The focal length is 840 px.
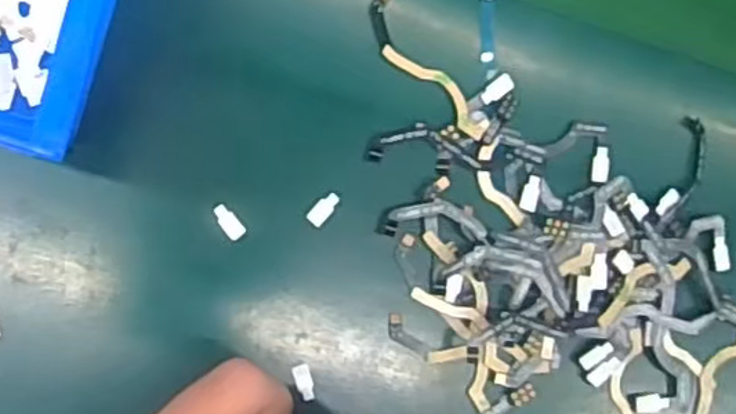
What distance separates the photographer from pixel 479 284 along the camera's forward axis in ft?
0.833

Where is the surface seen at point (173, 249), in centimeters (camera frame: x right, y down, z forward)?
(-5.5, 1.2, 23.2)

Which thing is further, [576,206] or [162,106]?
[576,206]

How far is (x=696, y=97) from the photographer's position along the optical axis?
0.903 feet

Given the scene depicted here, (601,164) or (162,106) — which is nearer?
(162,106)

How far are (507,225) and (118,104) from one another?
119 mm

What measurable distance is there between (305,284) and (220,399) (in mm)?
52

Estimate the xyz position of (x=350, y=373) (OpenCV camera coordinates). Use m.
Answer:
(-0.006, 0.049, 0.245)

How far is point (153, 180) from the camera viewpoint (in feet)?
0.758

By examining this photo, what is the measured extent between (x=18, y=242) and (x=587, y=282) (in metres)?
0.165

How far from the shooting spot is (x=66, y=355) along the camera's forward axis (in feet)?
0.732

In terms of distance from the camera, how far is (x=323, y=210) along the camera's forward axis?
244 mm

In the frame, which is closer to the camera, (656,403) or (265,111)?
(265,111)

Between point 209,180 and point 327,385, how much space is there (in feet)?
0.227

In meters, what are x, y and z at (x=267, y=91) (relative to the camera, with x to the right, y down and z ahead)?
(-0.029, -0.032, 0.239)

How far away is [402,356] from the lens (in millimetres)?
248

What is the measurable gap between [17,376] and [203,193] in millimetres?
73

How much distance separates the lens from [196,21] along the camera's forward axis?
0.765 ft

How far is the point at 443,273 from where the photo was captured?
0.820 feet

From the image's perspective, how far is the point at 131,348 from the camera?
0.228 metres

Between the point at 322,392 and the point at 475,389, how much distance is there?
0.046 meters
